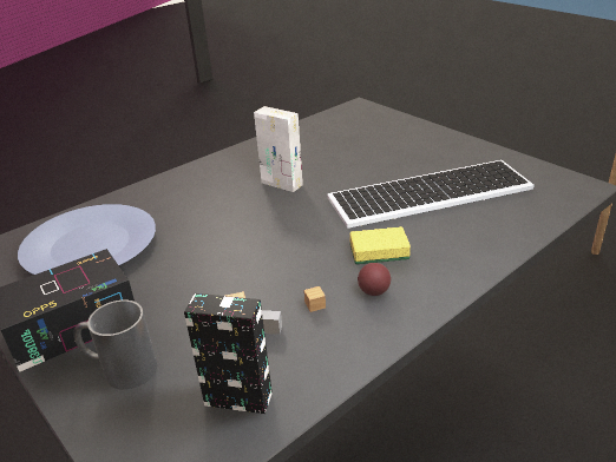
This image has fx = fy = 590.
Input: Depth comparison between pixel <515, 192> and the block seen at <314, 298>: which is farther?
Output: Pixel <515, 192>.
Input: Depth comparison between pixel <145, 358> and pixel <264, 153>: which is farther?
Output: Pixel <264, 153>.
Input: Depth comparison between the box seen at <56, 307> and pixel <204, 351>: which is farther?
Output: The box seen at <56, 307>.
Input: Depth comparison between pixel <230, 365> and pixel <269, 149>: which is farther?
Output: Pixel <269, 149>.
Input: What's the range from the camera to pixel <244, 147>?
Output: ~154.2 centimeters.
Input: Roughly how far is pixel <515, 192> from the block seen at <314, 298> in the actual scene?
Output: ~56.5 centimeters.
